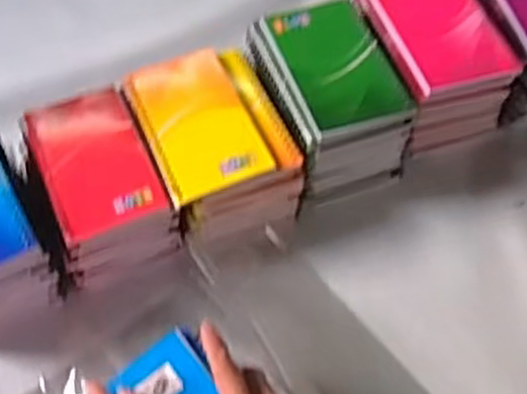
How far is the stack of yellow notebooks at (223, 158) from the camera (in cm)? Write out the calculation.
Edges: (183, 55), (259, 229)
Physical size ≈ 15.9 cm
Size in the image = sqrt((259 - 183)^2 + (229 - 55)^2) = 190 px
Focal length ≈ 780 px
Depth = focal length * physical size / size in the image = 780 * 15.9 / 190 = 65.3 cm
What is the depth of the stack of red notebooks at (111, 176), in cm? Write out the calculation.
Edges: (73, 99), (131, 271)
Physical size ≈ 15.0 cm
Size in the image = sqrt((131 - 73)^2 + (271 - 99)^2) = 182 px
Depth = focal length * physical size / size in the image = 780 * 15.0 / 182 = 64.3 cm
